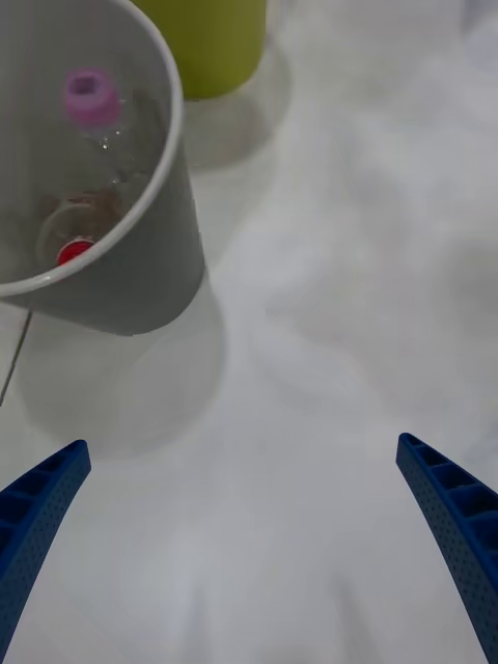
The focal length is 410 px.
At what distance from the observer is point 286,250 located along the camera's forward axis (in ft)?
1.457

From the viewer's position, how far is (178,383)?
0.423 meters

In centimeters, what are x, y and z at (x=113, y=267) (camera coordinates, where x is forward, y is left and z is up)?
(22.9, 7.5, 3.8)

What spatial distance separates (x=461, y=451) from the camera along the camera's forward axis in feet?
1.278

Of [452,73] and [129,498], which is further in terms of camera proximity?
[452,73]

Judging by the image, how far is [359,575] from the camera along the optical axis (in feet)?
1.223

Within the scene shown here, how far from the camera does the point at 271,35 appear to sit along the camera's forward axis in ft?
1.645

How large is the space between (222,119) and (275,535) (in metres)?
0.460

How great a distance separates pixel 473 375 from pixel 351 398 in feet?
0.407

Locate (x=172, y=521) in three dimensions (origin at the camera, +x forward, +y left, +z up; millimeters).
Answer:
(394, 73, -182)

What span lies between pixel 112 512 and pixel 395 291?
0.364 meters

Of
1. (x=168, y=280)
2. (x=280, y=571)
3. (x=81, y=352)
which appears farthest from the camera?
(x=81, y=352)

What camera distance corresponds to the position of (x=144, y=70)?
0.806 feet

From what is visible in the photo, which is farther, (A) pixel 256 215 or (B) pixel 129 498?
(A) pixel 256 215

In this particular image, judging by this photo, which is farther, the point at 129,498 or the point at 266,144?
the point at 266,144

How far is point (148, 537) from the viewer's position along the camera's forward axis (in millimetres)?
392

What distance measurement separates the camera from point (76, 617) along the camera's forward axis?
1.251ft

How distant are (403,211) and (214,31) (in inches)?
10.33

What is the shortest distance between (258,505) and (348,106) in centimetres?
45.3

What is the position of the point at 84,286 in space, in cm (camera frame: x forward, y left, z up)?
(23.0, 9.2, 2.7)

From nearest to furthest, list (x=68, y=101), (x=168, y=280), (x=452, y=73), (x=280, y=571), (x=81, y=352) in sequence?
(x=68, y=101)
(x=168, y=280)
(x=280, y=571)
(x=81, y=352)
(x=452, y=73)

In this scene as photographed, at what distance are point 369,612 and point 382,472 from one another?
0.404 feet

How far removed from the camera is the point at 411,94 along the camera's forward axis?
0.472 m
